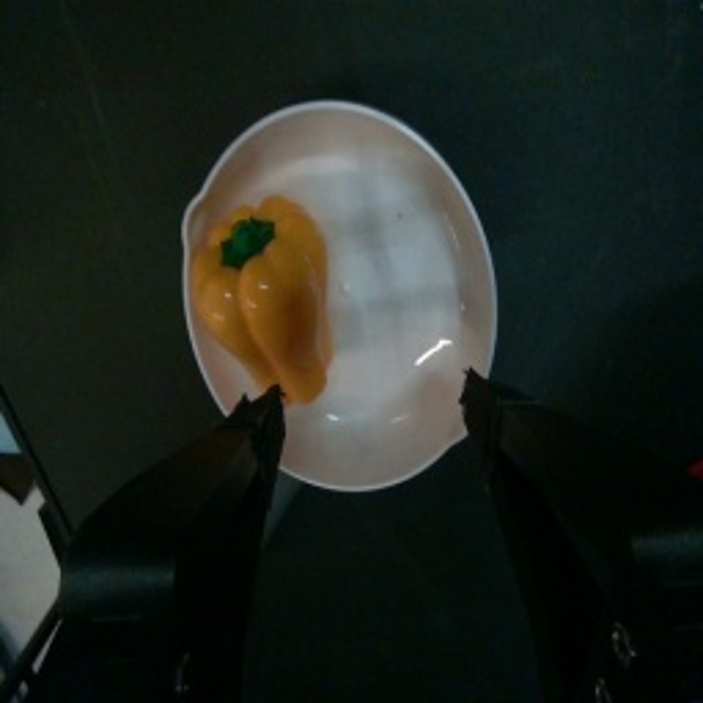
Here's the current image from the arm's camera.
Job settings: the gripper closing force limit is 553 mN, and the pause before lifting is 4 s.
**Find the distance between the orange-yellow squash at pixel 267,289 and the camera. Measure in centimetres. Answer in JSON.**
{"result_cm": 14.5}

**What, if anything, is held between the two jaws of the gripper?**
Nothing; the jaws are open.

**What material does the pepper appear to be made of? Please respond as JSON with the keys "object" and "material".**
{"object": "pepper", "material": "plastic"}

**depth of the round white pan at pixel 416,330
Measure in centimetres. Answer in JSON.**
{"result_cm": 18.8}

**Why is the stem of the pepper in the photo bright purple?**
The stem is green, not purple.

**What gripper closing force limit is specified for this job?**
The gripper closing force limit is 553 mN.

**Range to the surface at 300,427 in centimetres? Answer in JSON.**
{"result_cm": 19.6}

